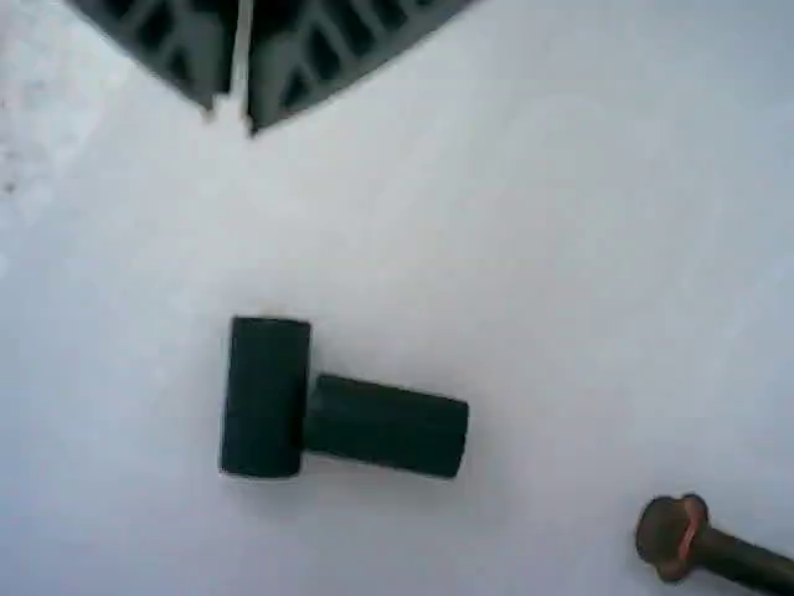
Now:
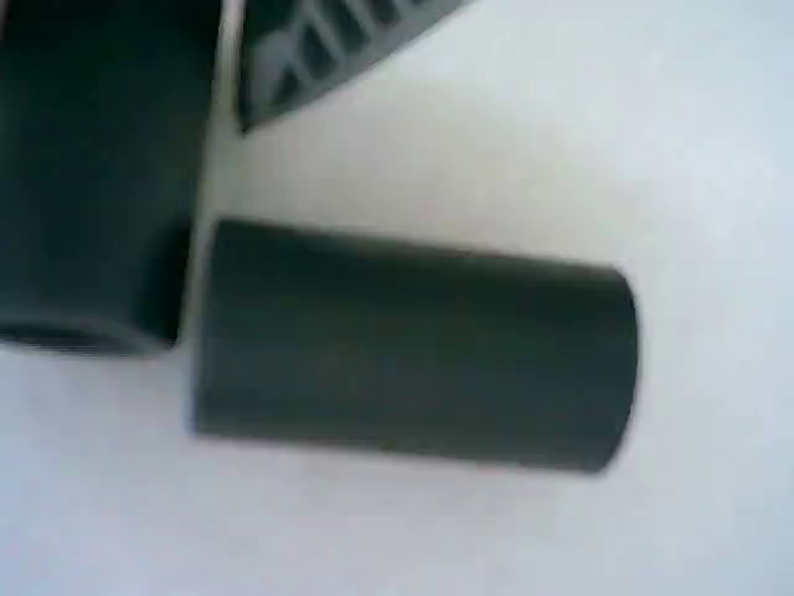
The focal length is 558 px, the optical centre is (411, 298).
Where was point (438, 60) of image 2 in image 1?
[383, 178]
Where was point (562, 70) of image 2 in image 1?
[433, 185]
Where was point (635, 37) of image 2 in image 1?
[462, 174]
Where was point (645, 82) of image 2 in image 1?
[466, 191]
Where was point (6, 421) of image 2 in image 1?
[166, 330]
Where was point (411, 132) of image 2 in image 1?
[371, 205]
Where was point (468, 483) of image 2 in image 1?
[392, 366]
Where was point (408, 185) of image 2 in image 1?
[369, 227]
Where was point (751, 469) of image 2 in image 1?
[522, 361]
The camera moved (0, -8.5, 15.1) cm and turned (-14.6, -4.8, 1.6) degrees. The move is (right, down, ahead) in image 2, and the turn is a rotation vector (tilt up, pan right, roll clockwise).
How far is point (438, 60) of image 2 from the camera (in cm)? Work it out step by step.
In image 1: (383, 178)
Lens distortion: small
With the camera's turn undone = (383, 178) rotated by (14.6, 4.8, -1.6) degrees = (424, 17)
Parallax in y = 17 - 60 = -43 px
Pixels from centre = 17 - 298 = -281 px
Depth = (focal length * move down - pixels from centre * move ahead) / parallax = (558 * (-8.5) - (-281) * 15.1) / (-43) = (-4743 - (-4243.1)) / (-43) = -499.9 / (-43) = 11.6 cm
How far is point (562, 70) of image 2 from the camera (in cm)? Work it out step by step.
In image 1: (433, 185)
Lens distortion: small
With the camera's turn undone = (433, 185) rotated by (14.6, 4.8, -1.6) degrees = (479, 22)
Parallax in x = 479 - 562 = -83 px
Pixels from centre = 479 - 411 = 68 px
Depth = (focal length * move right - pixels from centre * move ahead) / parallax = (558 * 0 - 68 * 15.1) / (-83) = (0 - 1026.8) / (-83) = -1026.8 / (-83) = 12.4 cm
